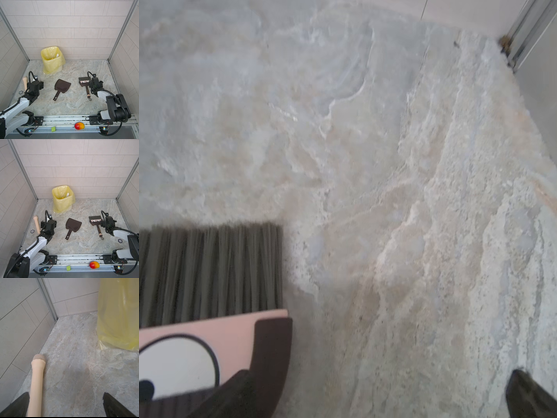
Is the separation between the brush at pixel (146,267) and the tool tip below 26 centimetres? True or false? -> True
